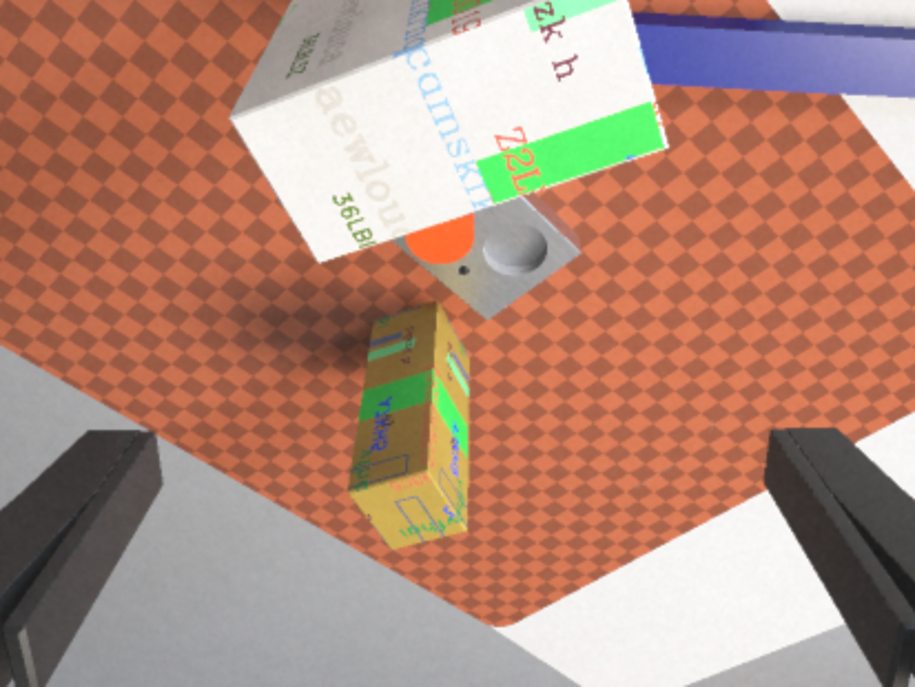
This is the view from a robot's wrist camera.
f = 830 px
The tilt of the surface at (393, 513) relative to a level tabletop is 0°.
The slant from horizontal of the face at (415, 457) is 90°.
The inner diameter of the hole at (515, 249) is 3 cm.
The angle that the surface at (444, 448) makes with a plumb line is 0°.
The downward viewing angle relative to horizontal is 49°.
